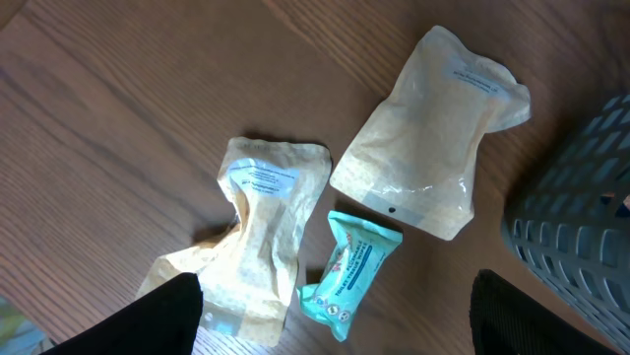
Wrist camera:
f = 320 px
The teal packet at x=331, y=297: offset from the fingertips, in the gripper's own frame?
Right by 1.5 cm, down by 17.9 cm, forward by 16.7 cm.

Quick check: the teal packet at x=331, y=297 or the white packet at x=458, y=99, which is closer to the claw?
The teal packet.

